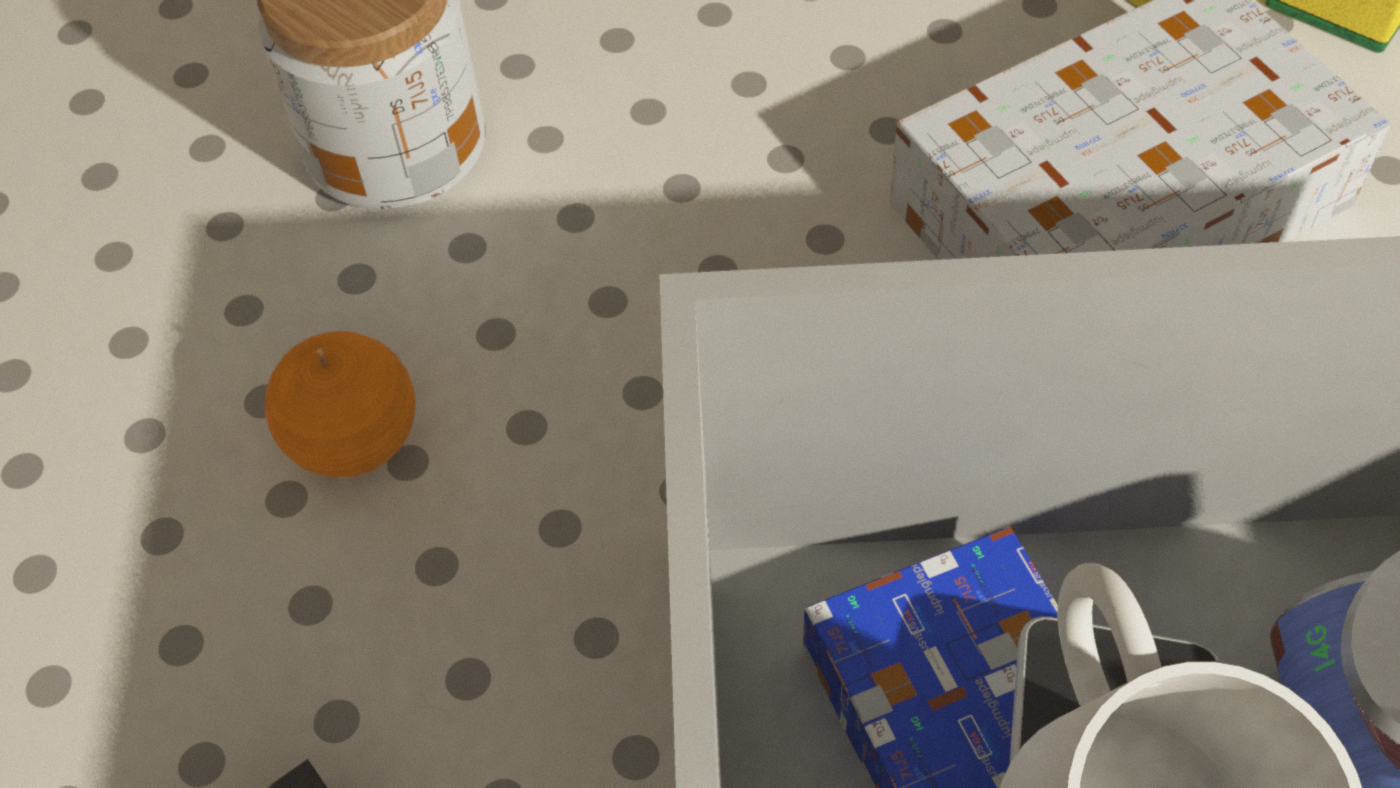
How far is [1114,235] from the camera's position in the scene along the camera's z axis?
670mm

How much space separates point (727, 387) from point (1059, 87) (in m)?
0.254

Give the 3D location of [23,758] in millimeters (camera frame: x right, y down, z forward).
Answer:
(-256, 138, 620)

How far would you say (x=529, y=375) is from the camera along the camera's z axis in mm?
710

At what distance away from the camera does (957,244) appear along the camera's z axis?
0.712 meters

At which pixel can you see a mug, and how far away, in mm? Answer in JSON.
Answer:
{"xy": [1170, 715], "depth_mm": 492}

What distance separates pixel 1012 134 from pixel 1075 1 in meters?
0.160

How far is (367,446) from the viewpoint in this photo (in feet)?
2.136

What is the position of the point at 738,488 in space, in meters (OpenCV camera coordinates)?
(0.014, 0.036, 0.616)

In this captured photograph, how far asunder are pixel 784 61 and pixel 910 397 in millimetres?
294

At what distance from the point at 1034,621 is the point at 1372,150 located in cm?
29.7

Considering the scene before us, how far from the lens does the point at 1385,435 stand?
0.602 m

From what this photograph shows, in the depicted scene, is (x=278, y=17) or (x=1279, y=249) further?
(x=278, y=17)

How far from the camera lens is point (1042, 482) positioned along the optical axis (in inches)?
24.46

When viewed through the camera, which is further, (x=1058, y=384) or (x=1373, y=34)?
(x=1373, y=34)

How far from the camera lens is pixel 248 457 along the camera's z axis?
0.691 m

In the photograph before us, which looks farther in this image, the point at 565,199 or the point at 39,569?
the point at 565,199

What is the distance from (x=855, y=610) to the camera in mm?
601
